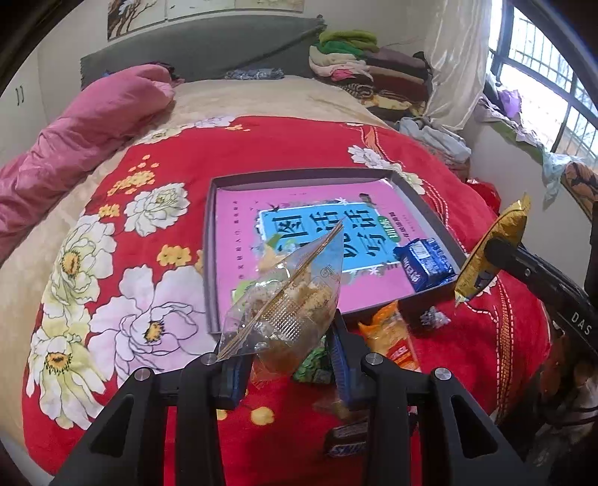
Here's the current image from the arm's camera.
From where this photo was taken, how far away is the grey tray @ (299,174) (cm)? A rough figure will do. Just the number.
34
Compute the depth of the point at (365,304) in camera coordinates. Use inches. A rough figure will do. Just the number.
9
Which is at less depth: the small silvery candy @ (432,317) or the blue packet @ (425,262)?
small silvery candy
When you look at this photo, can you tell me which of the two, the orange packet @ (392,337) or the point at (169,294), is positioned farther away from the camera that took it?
point at (169,294)
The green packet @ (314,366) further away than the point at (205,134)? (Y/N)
N
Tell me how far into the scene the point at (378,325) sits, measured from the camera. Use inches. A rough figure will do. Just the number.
7
